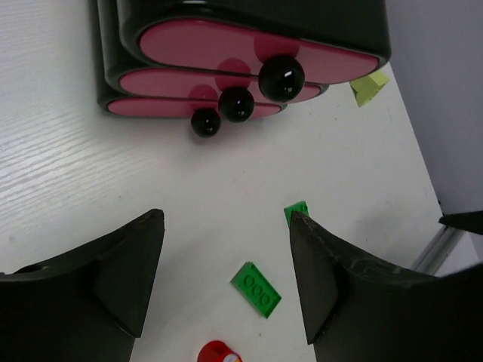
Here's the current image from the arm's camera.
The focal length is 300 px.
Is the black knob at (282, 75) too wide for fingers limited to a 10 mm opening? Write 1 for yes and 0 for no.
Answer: 1
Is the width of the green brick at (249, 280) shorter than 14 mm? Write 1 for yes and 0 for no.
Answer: 0
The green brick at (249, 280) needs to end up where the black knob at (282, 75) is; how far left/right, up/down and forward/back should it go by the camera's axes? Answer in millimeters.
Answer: right 14 mm, up 180 mm, back 158 mm
